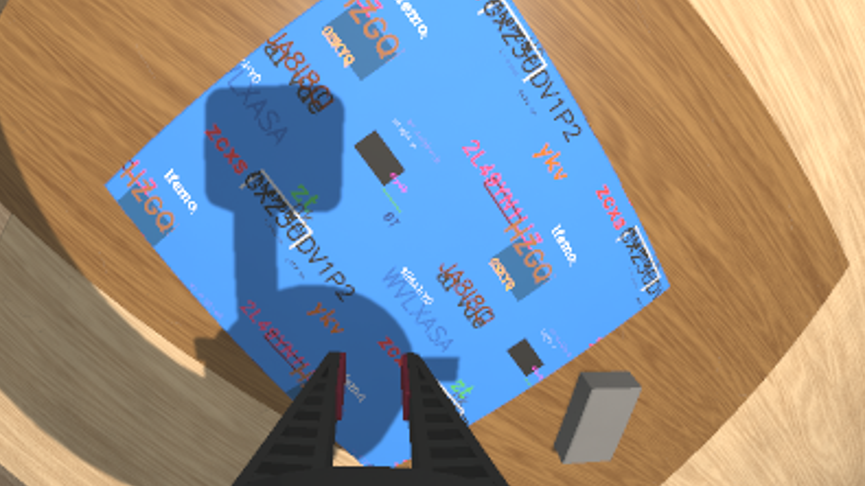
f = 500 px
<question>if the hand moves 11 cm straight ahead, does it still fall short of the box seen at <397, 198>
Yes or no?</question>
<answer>no</answer>
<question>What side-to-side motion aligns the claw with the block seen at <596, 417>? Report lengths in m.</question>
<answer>0.127 m to the right</answer>
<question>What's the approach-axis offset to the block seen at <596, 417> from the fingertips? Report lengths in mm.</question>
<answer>about 64 mm</answer>
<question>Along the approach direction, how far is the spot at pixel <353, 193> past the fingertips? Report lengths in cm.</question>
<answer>about 5.7 cm</answer>
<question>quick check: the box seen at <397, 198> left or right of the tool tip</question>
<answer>right</answer>
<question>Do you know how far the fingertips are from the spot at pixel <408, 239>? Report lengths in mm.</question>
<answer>about 66 mm</answer>
